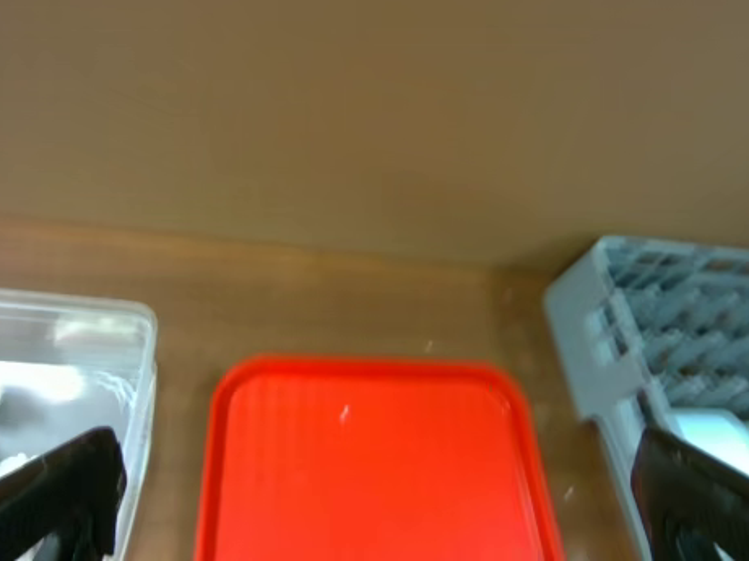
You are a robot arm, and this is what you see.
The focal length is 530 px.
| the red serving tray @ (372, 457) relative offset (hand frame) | left by 0.01 m, then down by 0.28 m, then forward by 0.28 m |
